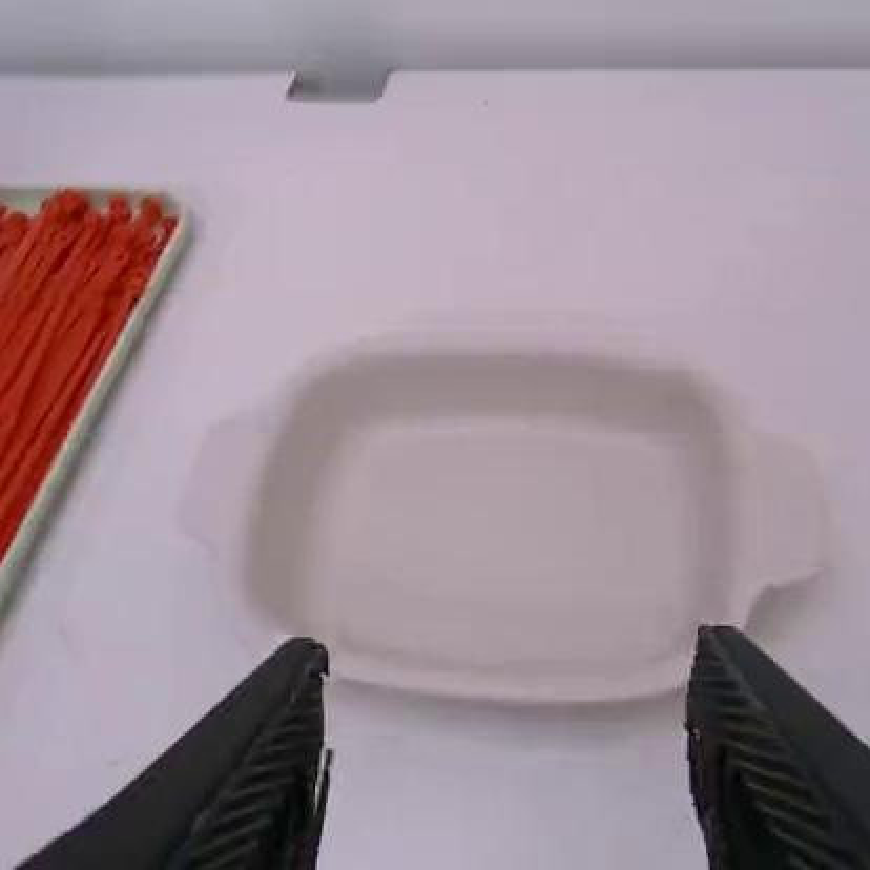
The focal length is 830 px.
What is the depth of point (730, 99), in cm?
48.8
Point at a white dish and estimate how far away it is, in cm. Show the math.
Location: (507, 515)
Endpoints: (247, 517), (822, 540)
Apparent size = √((822 − 247)² + (540 − 517)²) = 575 px
True size ≈ 21.8 cm
Distance = focal length × true size ÷ apparent size = 830 × 21.8 ÷ 575 = 31.5 cm
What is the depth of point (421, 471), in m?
0.358
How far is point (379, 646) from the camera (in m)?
0.315
